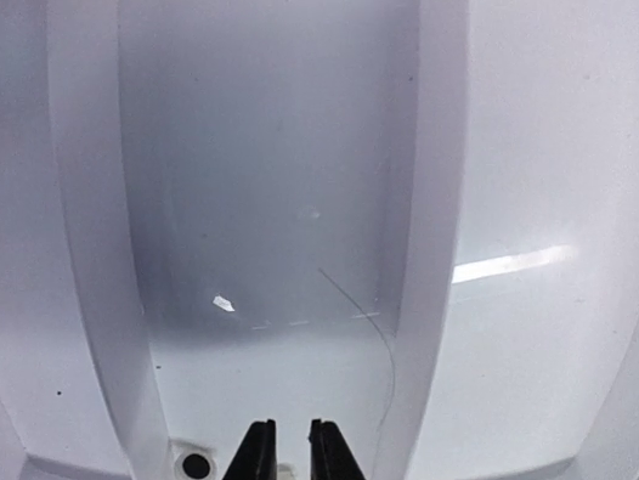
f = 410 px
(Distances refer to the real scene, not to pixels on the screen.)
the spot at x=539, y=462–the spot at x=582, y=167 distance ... 13 centimeters
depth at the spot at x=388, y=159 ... 10 centimeters
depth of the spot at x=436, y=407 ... 13 centimeters
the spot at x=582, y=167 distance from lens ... 11 centimeters
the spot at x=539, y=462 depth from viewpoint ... 15 centimeters
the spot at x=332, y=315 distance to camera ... 12 centimeters
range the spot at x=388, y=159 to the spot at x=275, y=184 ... 3 centimeters
